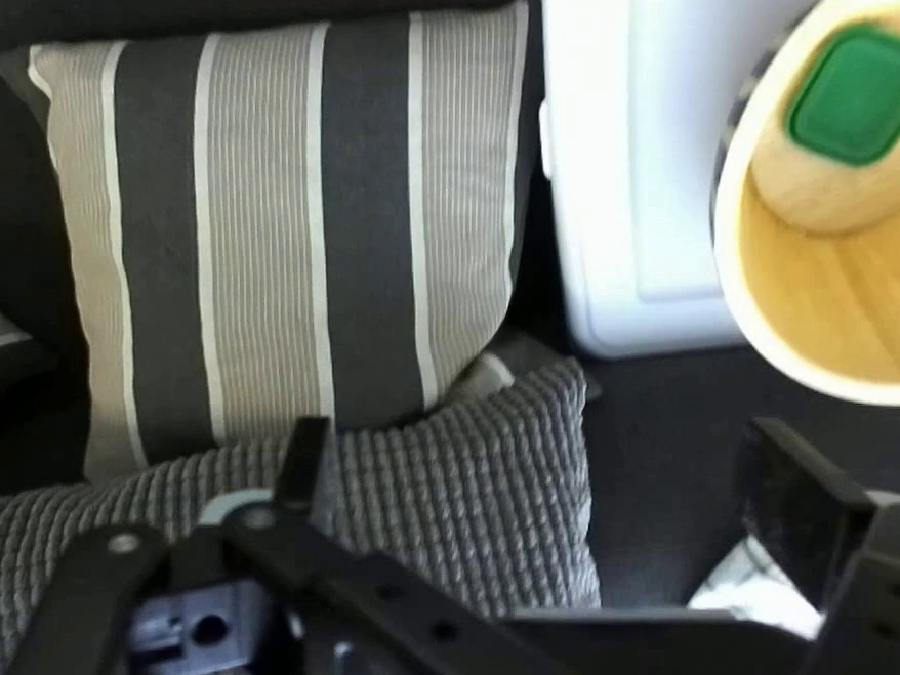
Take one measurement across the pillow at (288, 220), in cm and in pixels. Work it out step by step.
True span ≈ 37.8 cm
Opposite edges: (73, 260), (528, 176)
Apparent span = √((528 − 73)² + (260 − 176)²) = 463 px
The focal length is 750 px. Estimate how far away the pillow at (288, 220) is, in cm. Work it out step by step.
Depth = focal length × true span / apparent span = 750 × 37.8 / 463 = 61.2 cm
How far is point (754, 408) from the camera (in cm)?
63.5
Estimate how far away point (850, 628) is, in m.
0.085
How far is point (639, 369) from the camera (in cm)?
66.1
